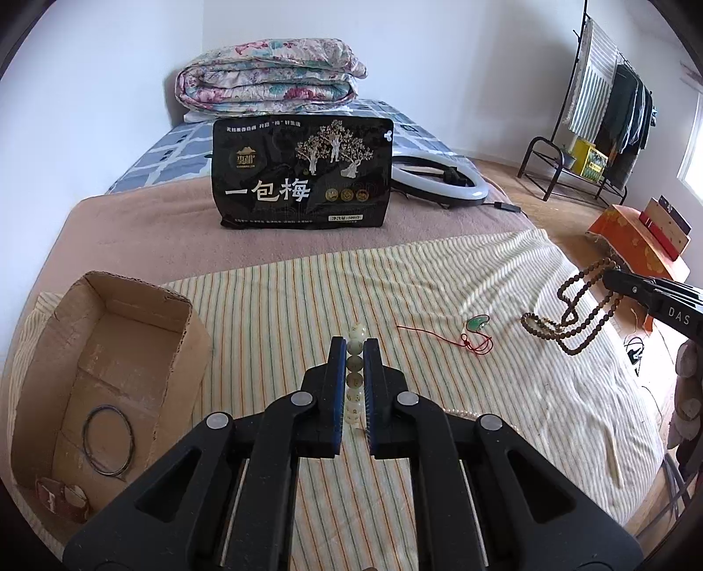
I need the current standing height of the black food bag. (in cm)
13.5
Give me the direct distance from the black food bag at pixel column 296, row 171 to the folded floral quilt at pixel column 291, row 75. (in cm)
79.3
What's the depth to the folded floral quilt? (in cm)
79.4
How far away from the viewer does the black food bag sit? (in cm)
32.5
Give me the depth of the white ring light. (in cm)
46.2
